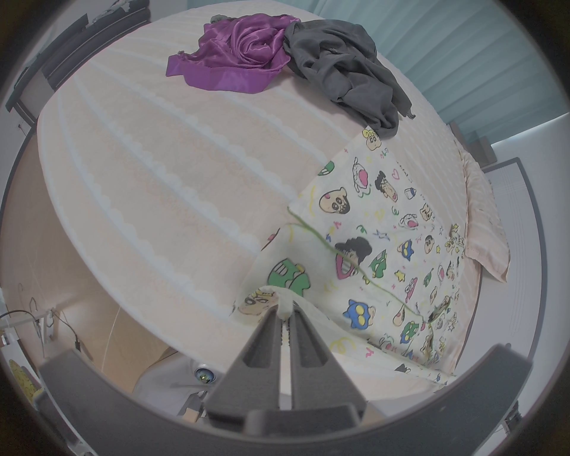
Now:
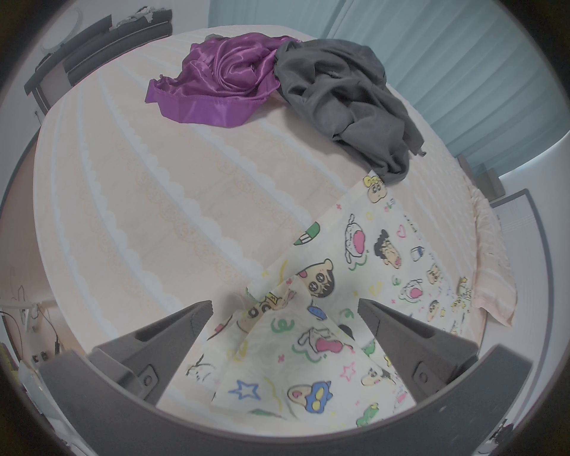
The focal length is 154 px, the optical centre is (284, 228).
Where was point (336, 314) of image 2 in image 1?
[354, 228]
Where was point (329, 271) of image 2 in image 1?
[344, 196]
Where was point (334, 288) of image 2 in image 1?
[350, 208]
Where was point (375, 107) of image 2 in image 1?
[368, 77]
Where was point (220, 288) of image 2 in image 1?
[268, 208]
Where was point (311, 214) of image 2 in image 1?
[327, 155]
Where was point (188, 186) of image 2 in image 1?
[230, 136]
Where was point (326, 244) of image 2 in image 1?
[340, 176]
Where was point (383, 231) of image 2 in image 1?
[381, 172]
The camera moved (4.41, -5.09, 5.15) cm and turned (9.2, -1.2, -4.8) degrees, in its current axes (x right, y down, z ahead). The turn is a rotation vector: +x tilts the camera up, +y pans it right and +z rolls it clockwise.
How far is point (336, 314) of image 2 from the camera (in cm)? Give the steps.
Same point in image 1: (354, 228)
Lens distortion: too large to triangulate
Depth ≈ 14.3 cm
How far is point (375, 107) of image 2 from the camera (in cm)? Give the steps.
Same point in image 1: (368, 77)
Lens distortion: too large to triangulate
Depth ≈ 17.1 cm
